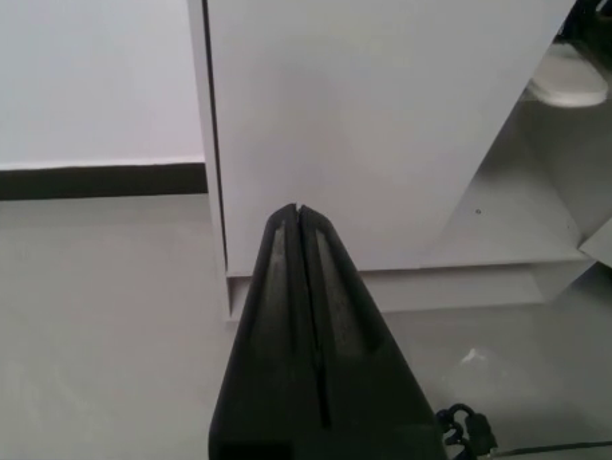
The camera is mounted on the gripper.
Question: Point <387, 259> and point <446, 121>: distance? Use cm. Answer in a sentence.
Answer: The direct distance between point <387, 259> and point <446, 121> works out to 18.5 centimetres.

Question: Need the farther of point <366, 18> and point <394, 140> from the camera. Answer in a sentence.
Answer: Depth comparison of point <366, 18> and point <394, 140>: the farther is point <394, 140>.

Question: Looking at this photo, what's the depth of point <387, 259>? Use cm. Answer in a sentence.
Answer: The depth of point <387, 259> is 48.7 centimetres.

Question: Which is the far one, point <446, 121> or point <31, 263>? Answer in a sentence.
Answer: Of point <446, 121> and point <31, 263>, the camera is farther from point <31, 263>.

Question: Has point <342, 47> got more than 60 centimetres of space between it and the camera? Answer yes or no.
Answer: No.

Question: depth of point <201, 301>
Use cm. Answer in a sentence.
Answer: Point <201, 301> sits 57.7 centimetres from the camera.

